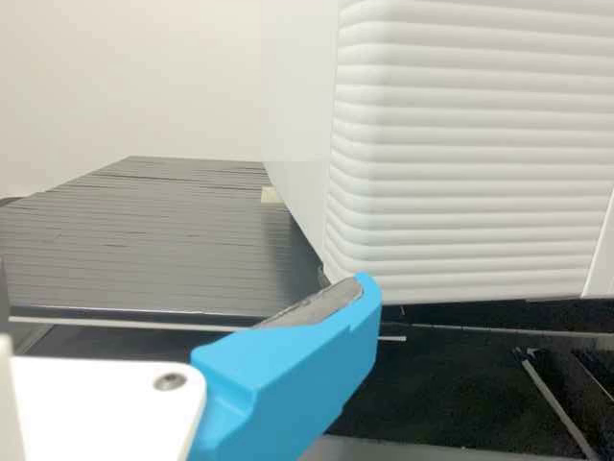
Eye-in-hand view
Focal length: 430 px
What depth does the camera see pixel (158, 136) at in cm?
80.3 centimeters
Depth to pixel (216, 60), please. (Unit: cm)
76.3 centimeters
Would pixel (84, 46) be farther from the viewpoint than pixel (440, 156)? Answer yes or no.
Yes
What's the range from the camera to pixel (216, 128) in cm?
79.8 centimeters
